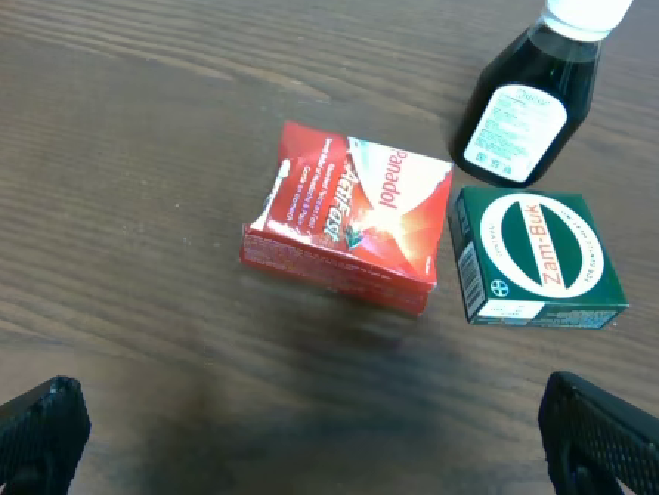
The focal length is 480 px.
How far to the side of the end effector does the red Panadol box at <346, 229> lie? No need to be exact. Reply in plain English. That's 2 centimetres right.
would 28 centimetres of forward travel leave the gripper short of the green Zam-Buk box at <537, 266>
Reply YES or NO. NO
L/R offset to the green Zam-Buk box at <537, 266> from the tips? No need to be exact. Reply in plain English. About 10 centimetres right.
